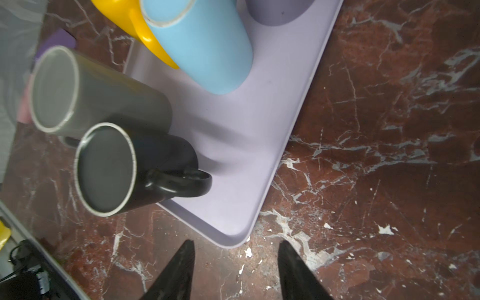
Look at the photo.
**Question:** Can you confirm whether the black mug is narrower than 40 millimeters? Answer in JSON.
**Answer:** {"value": false}

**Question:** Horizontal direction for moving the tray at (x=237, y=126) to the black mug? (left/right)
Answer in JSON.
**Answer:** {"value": "left"}

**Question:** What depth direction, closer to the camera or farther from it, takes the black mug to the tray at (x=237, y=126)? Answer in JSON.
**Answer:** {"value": "farther"}

